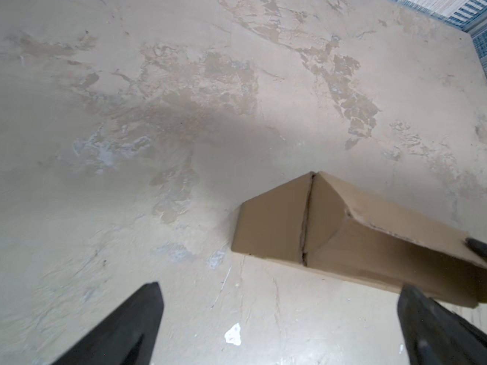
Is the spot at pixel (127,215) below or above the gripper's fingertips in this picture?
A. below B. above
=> B
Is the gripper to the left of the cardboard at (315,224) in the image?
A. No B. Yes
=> B
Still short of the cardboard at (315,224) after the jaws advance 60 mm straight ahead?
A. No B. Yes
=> A
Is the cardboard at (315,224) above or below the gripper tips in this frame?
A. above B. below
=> A
